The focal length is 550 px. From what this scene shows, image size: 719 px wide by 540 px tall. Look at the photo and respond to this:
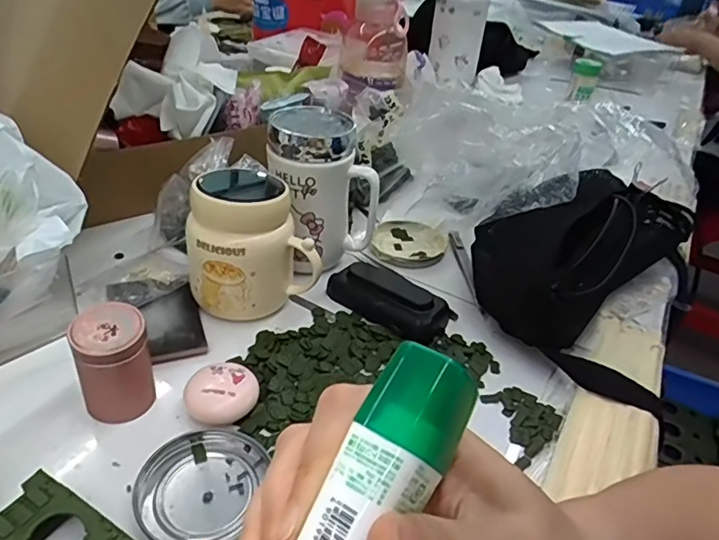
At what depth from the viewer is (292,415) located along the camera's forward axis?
382mm

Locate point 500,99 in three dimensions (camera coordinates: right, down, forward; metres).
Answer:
(0.278, -0.337, 1.092)

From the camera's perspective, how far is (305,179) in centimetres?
46.2

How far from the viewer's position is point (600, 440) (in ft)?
1.266

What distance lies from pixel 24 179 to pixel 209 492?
23.9cm

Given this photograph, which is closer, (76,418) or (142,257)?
(76,418)

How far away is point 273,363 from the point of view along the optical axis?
41.7 cm

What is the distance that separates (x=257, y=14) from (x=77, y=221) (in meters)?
0.675

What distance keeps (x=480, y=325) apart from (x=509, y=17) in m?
1.539

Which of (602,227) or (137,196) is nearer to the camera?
(602,227)

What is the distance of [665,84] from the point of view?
1.437m

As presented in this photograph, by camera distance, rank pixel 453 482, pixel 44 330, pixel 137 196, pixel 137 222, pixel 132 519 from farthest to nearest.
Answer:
pixel 137 196
pixel 137 222
pixel 44 330
pixel 132 519
pixel 453 482

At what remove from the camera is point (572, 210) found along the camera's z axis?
1.485 feet

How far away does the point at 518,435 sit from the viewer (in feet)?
1.288

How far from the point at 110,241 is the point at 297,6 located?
0.630 metres

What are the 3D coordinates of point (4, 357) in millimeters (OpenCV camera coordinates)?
(-259, 64, 403)

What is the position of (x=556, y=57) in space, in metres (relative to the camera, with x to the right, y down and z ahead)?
(0.527, -0.569, 1.473)

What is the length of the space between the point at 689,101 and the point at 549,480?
127.9cm

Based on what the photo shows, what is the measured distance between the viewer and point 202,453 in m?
0.355

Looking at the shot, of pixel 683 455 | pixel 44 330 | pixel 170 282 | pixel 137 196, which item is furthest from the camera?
pixel 683 455

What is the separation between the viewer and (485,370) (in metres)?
0.441

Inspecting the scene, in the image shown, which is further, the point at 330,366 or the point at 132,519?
the point at 330,366

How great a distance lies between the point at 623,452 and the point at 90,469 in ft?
1.155
